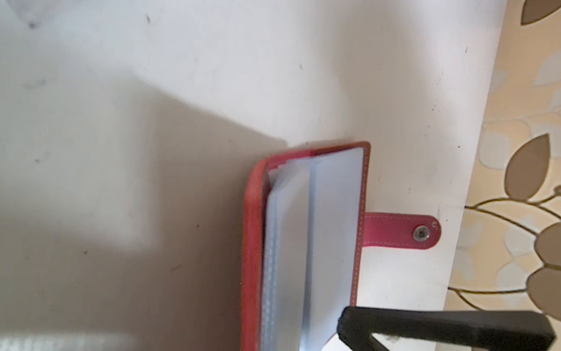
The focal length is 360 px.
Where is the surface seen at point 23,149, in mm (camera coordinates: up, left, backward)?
(5, 50, -68)

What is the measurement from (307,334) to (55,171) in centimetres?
12.4

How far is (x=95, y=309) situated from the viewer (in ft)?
0.276

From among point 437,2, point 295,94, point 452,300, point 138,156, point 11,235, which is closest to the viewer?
point 11,235

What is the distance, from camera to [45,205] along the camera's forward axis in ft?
0.236

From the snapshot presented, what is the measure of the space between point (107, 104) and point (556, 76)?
0.785 meters

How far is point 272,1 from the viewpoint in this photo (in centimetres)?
12.7

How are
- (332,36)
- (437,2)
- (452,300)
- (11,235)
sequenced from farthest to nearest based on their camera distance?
(452,300)
(437,2)
(332,36)
(11,235)

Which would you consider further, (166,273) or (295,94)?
(295,94)

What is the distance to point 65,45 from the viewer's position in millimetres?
73

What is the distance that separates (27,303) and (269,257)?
0.198ft

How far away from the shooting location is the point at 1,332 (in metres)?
0.067

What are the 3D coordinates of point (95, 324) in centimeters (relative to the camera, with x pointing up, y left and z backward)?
(-3.6, 4.7, -8.5)

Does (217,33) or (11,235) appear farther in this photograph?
(217,33)

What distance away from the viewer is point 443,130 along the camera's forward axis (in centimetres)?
39.8

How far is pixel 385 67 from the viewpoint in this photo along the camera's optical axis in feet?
0.751

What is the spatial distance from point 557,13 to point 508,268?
0.417 metres

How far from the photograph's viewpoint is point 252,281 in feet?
0.314

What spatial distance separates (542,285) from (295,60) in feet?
2.171

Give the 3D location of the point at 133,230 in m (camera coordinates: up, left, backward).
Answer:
(-0.014, 0.039, -0.091)

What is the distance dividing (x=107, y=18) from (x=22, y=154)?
0.033 metres

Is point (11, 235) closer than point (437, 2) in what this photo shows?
Yes

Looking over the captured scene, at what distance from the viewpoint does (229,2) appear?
11.0 centimetres
